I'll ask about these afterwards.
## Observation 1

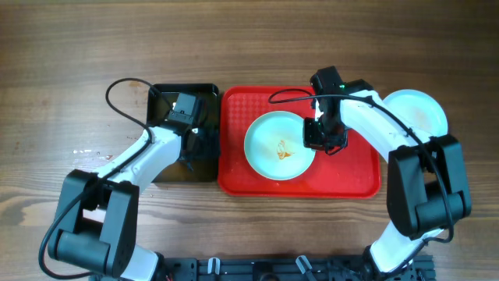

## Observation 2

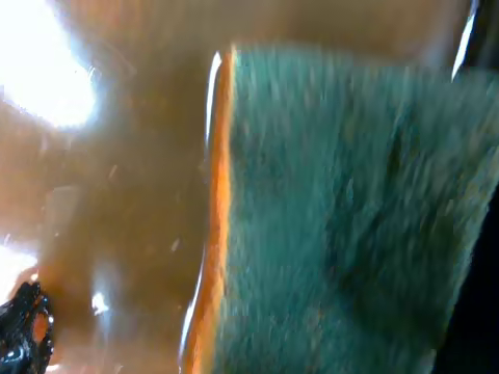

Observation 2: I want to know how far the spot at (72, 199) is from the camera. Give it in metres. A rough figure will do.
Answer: roughly 0.09 m
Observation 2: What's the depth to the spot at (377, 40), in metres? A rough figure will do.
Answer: roughly 0.09 m
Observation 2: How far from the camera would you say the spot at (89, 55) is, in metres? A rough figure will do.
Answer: roughly 0.08 m
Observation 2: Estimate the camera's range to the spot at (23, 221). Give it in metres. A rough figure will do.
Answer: roughly 0.09 m
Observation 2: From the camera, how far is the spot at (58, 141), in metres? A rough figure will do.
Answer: roughly 0.08 m
